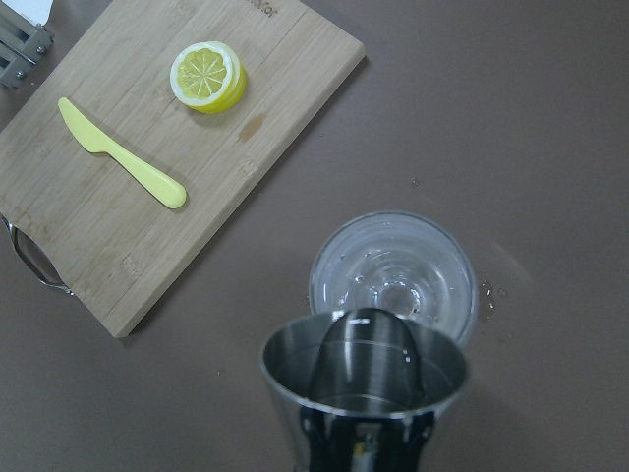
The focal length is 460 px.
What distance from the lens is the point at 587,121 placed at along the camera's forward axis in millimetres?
355

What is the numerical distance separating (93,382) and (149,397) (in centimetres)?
5.7

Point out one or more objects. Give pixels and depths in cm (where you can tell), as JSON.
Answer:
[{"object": "glass", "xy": [393, 270]}, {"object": "jigger", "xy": [364, 378], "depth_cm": 17.5}]

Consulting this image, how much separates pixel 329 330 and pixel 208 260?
244 millimetres

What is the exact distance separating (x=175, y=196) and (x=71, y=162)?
4.69 inches

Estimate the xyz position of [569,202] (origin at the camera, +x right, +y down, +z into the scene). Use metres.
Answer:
(0.194, -0.028, 0.348)

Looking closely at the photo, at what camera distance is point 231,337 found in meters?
0.39

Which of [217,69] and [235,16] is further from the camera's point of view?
[235,16]

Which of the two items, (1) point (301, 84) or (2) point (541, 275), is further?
(1) point (301, 84)

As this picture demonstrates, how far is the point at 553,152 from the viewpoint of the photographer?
357 millimetres

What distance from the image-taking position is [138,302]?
0.39 meters

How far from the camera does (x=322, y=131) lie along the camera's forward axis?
399 millimetres

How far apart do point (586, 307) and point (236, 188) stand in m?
0.29

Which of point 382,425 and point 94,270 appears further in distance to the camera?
point 94,270

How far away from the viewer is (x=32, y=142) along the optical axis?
440 mm

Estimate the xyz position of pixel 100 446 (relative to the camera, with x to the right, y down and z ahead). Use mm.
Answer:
(-185, 180, 393)

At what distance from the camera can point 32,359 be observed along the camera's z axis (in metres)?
0.42

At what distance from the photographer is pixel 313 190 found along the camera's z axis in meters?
0.39
